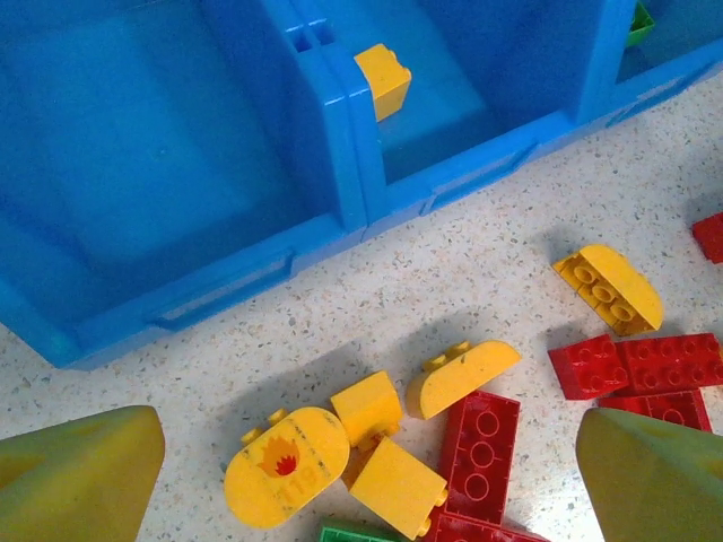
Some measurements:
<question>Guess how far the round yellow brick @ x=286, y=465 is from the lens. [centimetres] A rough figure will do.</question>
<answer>Somewhere near 21 centimetres.</answer>
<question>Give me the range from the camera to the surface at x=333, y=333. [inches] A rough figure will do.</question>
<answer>Its depth is about 10 inches.</answer>
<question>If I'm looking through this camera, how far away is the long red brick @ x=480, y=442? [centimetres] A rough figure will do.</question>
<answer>23 centimetres, roughly.</answer>
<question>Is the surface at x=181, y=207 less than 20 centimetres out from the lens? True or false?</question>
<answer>false</answer>
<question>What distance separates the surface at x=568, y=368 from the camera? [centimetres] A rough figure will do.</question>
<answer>It's roughly 26 centimetres from the lens.</answer>
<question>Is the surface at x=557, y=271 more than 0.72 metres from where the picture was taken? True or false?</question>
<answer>false</answer>
